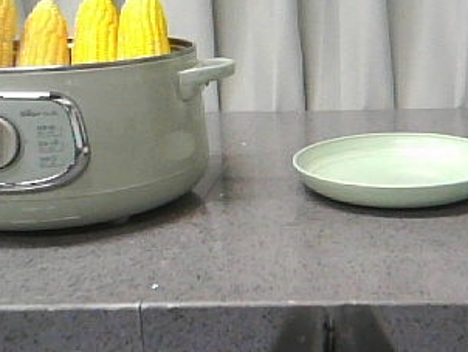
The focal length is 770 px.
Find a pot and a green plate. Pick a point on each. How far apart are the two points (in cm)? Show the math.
Pot: pixel (24, 148), depth ≈ 56.4 cm
Green plate: pixel (381, 171), depth ≈ 75.1 cm
Difference in the image plane ≈ 27.3 cm
Depth difference = 75.1 − 56.4 = 18.7 cm
Distance = √(difference in the image plane² + depth difference²) = √(27.3² + 18.7²) = 33.1 cm
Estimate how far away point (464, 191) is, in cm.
64.3
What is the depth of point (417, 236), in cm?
59.8
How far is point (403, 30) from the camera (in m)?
1.092
